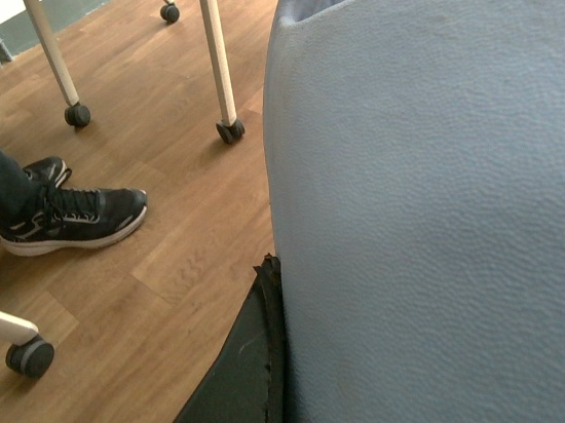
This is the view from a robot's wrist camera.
Prompt: Planning a pinch grasp: is the caster wheel at 31,358 narrower than the 1 inch finger gap?
Response: no

Prompt: what depth is the caster wheel at 31,358 at
Response: 22.0 inches

